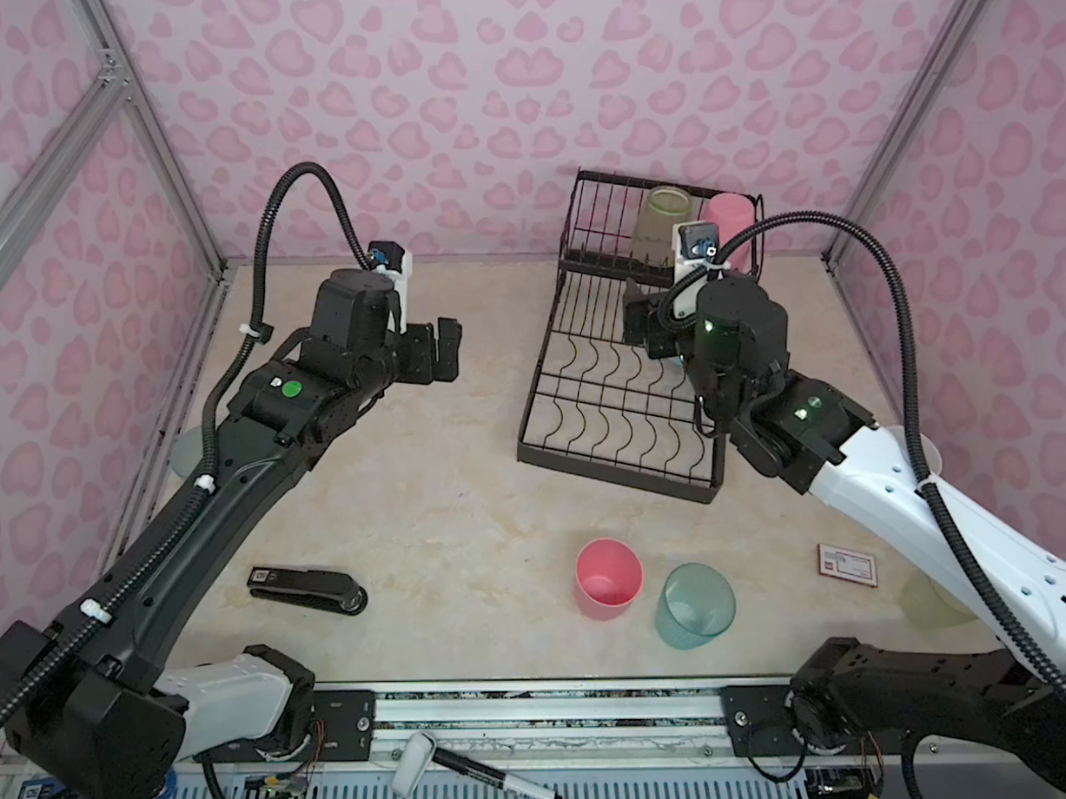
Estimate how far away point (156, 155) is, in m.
1.045
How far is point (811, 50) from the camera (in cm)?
96.2
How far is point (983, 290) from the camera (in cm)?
91.9
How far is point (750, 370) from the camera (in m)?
0.530
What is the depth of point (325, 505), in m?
0.926
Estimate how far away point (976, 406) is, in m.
0.931
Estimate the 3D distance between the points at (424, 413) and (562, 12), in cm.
62.8
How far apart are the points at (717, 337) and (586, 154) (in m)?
0.631
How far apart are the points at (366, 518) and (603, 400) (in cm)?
39.3
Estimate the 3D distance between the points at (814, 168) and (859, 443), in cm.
76.6
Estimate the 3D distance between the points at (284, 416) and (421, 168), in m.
0.693
